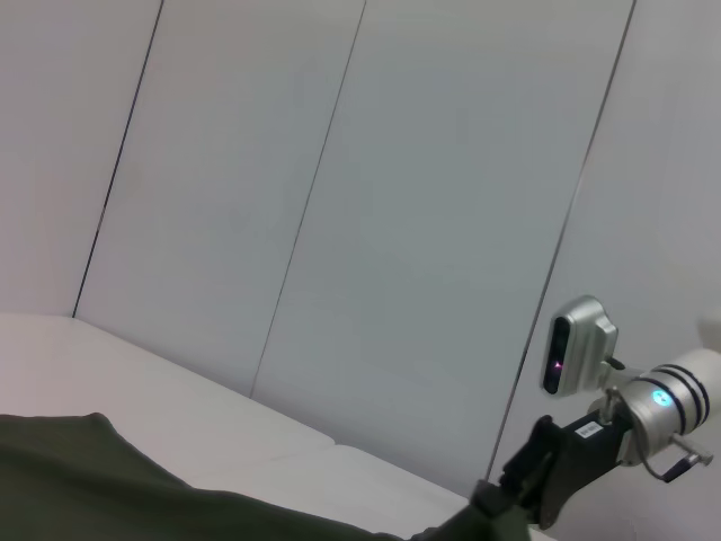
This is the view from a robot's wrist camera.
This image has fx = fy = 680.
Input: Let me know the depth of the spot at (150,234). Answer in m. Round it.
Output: 1.14 m
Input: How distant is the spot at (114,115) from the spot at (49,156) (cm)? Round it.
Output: 13 cm
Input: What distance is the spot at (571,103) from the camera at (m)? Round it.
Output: 0.89 m
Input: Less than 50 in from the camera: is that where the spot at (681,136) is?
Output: yes
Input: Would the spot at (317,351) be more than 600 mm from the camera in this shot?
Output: yes
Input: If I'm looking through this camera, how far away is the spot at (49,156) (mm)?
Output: 1055 mm
